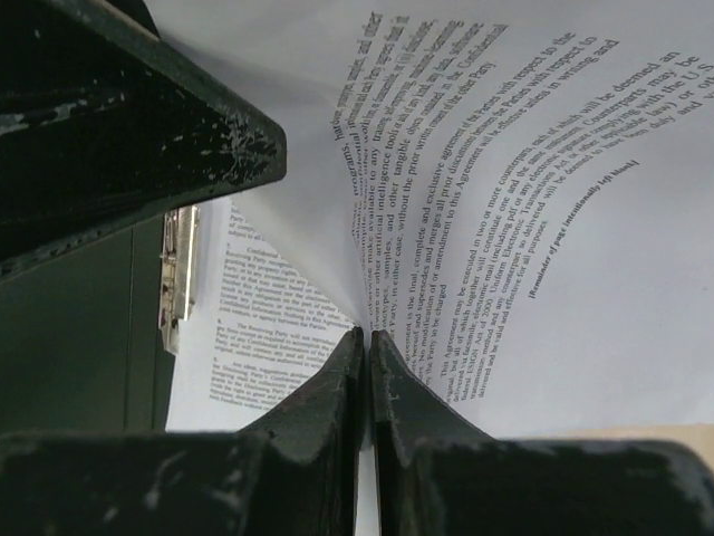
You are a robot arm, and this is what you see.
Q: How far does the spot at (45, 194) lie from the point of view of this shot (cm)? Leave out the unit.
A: 8.7
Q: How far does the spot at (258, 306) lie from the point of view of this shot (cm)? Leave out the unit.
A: 29.9
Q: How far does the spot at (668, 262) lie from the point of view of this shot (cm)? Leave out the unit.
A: 25.5
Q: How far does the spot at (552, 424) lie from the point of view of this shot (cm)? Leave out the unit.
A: 27.3
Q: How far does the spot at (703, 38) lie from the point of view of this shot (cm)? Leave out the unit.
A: 22.9
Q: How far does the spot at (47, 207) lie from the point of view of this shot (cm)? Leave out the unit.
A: 8.9
